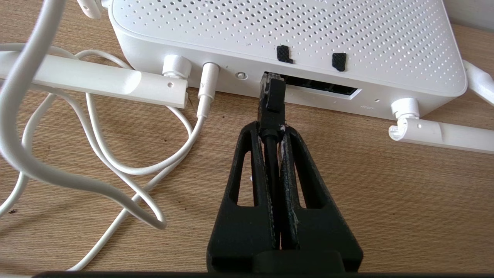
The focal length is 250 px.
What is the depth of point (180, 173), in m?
0.125
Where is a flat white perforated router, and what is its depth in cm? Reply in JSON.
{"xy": [308, 34], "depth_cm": 12.1}
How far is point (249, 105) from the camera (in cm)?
14.5
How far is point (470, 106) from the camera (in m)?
0.179
